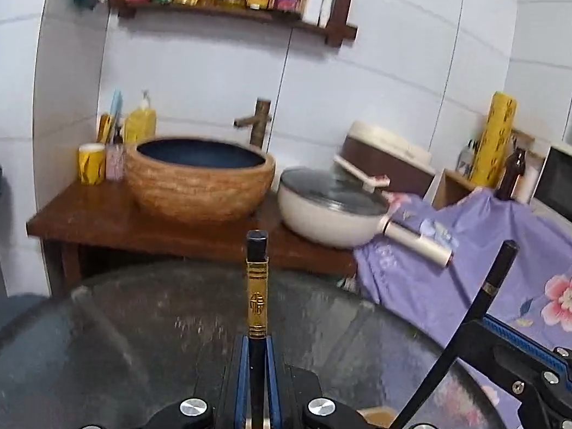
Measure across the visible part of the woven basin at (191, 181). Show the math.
True span ≈ 34.4 cm
Edge pixels: (126, 179), (271, 182)
Span in pixels = √((271 − 126)² + (182 − 179)²) = 145 px
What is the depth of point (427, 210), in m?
0.85
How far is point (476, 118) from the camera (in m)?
1.03
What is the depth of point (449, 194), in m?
1.12
